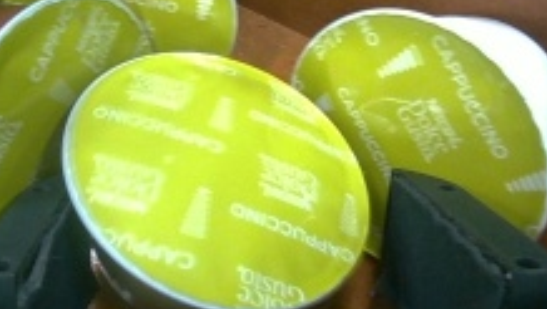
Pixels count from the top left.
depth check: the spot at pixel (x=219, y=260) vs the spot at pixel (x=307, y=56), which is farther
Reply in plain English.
Looking at the spot at pixel (x=219, y=260) and the spot at pixel (x=307, y=56), the one further back is the spot at pixel (x=307, y=56).

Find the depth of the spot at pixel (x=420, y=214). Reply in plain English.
Measured from the camera, the spot at pixel (x=420, y=214) is 85 millimetres away.

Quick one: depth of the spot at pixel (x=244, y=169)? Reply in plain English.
The estimated depth of the spot at pixel (x=244, y=169) from the camera is 82 millimetres.

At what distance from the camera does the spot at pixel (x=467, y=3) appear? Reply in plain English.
Relative to the camera, the spot at pixel (x=467, y=3) sits at a depth of 114 millimetres.

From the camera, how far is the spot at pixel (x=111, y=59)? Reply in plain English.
From the viewpoint of this photo, the spot at pixel (x=111, y=59) is 99 millimetres away.

